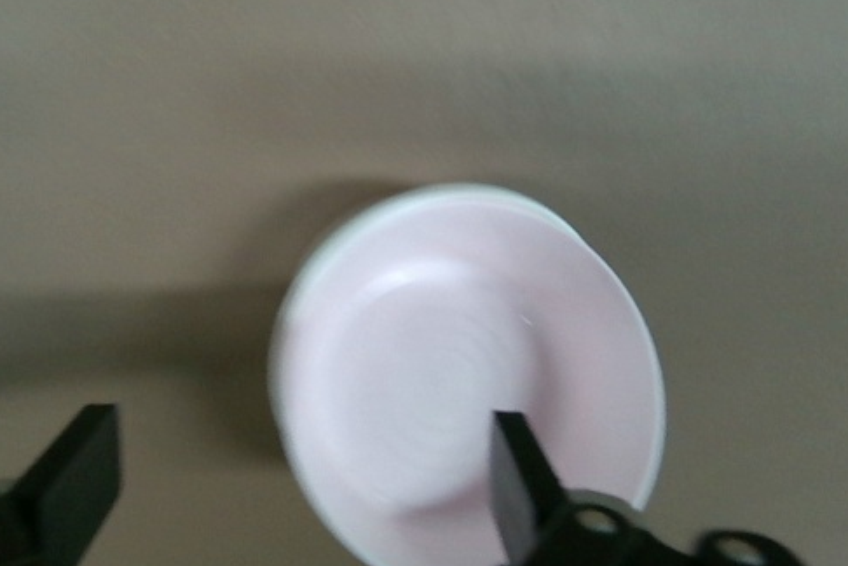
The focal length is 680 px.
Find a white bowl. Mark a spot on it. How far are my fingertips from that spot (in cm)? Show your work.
Where the fingertips would meet: pixel (305, 453), depth ≈ 16.4 cm
White bowl: pixel (456, 304), depth ≈ 24.1 cm
Ahead = object depth - fingertip depth = 24.1 - 16.4 = 7.7 cm
Right of the fingertips ≈ 4.9 cm
Down from the fingertips ≈ -2.4 cm
Distance = √(ahead² + right² + down²) = √(7.7² + 4.9² + (-2.4)²) = 9.4 cm
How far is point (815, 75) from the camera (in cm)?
27.8
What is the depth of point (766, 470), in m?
0.310
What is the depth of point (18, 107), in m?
0.221
